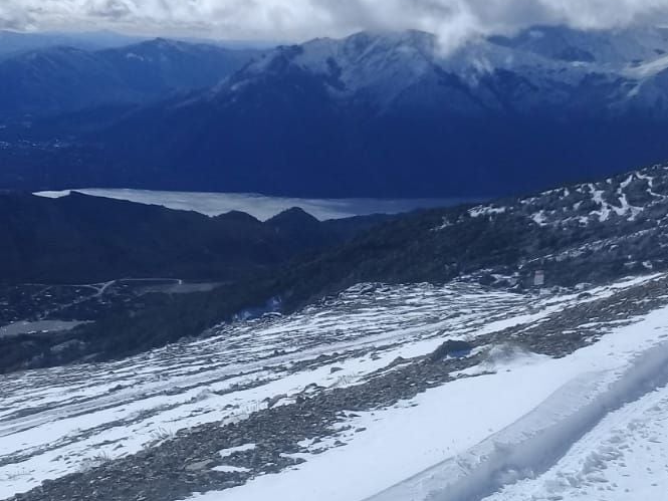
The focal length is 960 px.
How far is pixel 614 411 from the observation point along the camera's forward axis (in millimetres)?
15072

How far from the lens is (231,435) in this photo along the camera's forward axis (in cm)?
1577

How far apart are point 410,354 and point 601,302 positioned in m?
5.71

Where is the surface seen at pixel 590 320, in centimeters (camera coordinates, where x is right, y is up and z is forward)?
(603, -166, 2267)

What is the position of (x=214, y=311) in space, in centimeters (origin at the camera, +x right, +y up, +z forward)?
(-764, -392, 6166)

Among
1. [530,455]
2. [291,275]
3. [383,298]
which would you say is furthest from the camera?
[291,275]

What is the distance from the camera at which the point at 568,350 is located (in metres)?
18.9

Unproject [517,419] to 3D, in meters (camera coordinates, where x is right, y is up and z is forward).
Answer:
(2.68, -2.46, 14.05)

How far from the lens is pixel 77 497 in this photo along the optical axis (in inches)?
519

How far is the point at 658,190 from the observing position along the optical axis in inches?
2218

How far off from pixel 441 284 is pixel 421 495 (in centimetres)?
3806

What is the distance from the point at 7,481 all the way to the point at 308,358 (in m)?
14.2

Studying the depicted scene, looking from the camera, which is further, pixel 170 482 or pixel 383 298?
pixel 383 298

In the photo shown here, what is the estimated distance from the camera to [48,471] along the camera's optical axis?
18065 millimetres

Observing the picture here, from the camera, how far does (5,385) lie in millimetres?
43758

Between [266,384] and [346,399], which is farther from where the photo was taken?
[266,384]

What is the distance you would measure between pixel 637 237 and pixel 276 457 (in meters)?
37.0

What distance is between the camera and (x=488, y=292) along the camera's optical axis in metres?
45.6

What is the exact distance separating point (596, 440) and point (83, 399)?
22.0 meters

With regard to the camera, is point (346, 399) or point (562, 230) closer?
point (346, 399)

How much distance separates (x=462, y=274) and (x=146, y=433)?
105 feet

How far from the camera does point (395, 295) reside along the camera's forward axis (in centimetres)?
4730

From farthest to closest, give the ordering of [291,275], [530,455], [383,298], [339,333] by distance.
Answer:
[291,275]
[383,298]
[339,333]
[530,455]
